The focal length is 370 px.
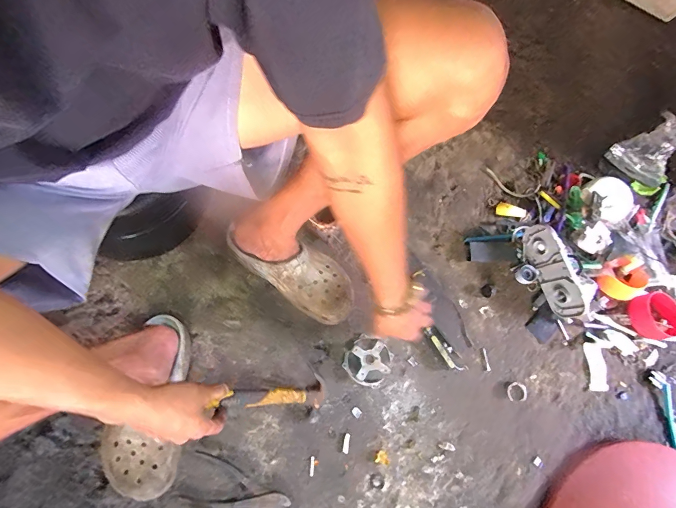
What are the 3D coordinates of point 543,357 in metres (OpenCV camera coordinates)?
(0.398, 0.200, 0.701)

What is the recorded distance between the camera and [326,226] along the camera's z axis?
69.3cm

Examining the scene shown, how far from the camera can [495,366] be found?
689 millimetres

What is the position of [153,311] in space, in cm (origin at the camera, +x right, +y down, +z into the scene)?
(-33.3, 10.4, 66.9)

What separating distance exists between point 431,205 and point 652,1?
758 mm

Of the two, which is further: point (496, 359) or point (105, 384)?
point (496, 359)

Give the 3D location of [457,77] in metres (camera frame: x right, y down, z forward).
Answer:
(0.110, -0.163, 0.339)

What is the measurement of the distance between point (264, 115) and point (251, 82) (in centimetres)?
3.8

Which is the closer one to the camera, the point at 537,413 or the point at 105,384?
the point at 105,384

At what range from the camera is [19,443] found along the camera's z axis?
0.591 metres

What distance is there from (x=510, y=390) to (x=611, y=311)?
26.0 centimetres

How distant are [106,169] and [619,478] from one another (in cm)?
88.9

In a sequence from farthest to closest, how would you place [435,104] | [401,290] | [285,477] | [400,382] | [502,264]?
[502,264] > [400,382] > [285,477] > [401,290] > [435,104]

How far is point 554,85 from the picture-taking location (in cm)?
87.6

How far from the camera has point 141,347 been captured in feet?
1.782

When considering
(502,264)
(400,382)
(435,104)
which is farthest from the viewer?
(502,264)

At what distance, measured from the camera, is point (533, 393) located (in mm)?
675

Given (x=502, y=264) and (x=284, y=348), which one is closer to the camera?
(x=284, y=348)

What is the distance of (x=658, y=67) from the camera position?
0.911 metres

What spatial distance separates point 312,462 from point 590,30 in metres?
1.221

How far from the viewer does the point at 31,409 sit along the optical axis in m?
0.426

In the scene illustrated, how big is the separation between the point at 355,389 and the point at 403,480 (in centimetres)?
16.7

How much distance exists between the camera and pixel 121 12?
0.236 m
